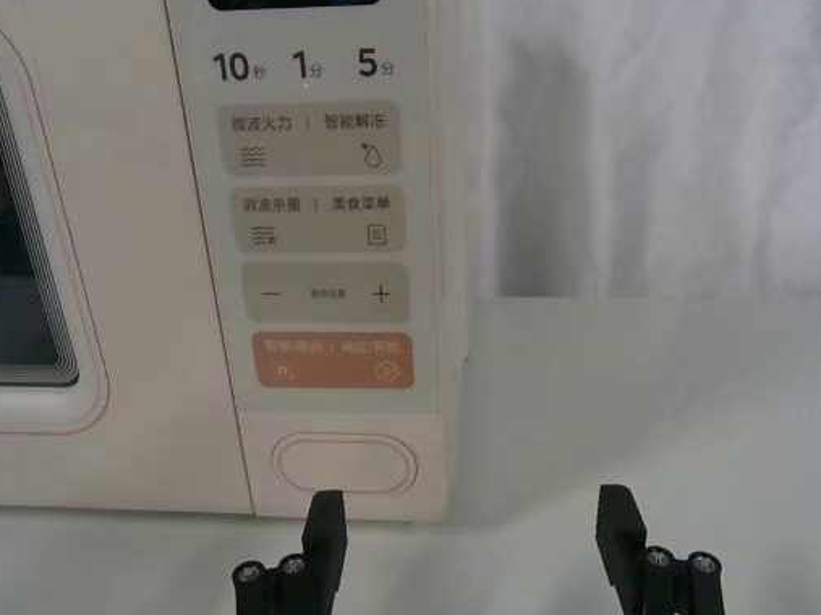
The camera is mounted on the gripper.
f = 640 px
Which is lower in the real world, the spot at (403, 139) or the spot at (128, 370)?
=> the spot at (128, 370)
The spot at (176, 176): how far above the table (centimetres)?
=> 16 cm
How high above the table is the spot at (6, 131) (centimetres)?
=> 17 cm
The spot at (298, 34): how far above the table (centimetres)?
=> 20 cm
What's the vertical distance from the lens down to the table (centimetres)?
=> 20 cm
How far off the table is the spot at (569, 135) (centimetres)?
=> 11 cm
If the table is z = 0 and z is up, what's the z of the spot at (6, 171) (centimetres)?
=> 16 cm
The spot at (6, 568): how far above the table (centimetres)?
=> 0 cm
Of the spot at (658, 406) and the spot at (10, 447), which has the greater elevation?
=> the spot at (10, 447)
